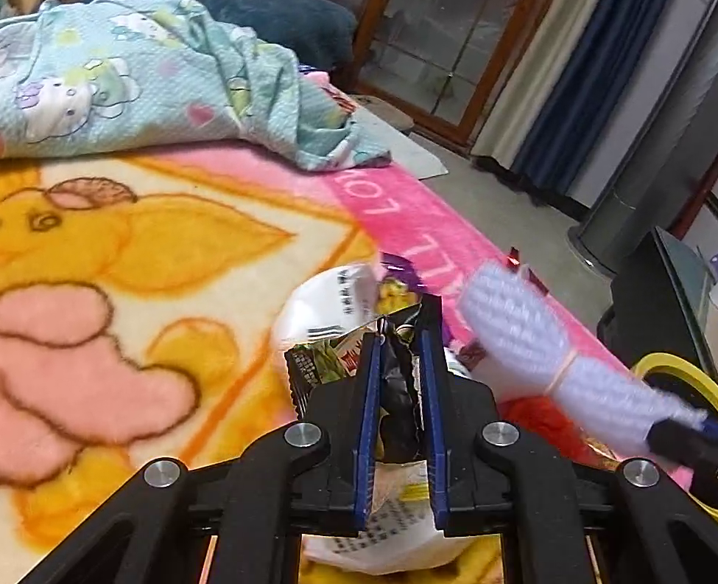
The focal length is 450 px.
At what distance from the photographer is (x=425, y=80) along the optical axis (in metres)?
2.349

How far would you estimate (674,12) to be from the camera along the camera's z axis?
1.443 meters

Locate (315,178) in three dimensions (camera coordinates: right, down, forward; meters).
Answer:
(-0.046, -0.118, 0.462)

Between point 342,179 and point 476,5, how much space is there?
216.9 cm

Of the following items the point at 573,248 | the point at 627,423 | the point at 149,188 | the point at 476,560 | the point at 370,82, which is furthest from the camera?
the point at 370,82

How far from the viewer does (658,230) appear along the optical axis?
4.071 feet

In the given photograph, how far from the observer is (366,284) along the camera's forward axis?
0.234m

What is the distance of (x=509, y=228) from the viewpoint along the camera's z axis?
184.7 cm

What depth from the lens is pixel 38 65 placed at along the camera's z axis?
330 mm

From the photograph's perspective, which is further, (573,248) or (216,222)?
(573,248)

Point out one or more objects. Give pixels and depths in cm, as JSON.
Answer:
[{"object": "pale green printed sheet", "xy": [51, 89], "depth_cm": 31.1}, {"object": "crumpled dark snack wrapper", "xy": [400, 406], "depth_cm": 10.6}]

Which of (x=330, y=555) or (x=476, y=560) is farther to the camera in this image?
(x=476, y=560)

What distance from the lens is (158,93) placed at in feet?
1.240

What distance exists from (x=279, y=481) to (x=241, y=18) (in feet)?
5.727

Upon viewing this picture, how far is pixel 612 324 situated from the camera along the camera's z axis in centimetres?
136.2

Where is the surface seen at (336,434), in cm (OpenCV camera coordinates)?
(-0.5, 2.7, 8.3)

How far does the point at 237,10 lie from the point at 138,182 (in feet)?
4.731

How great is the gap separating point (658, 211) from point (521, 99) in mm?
837
